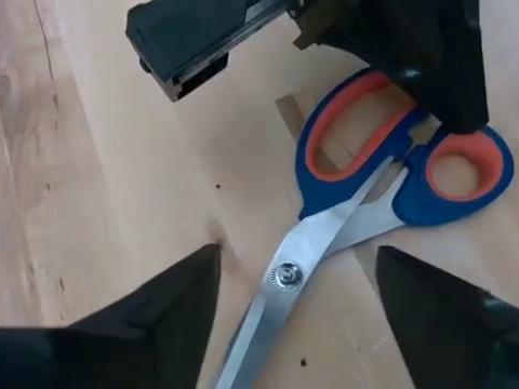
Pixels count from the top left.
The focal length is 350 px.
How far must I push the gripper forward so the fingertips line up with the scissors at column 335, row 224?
around 3.5 cm
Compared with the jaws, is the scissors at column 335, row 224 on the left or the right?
right
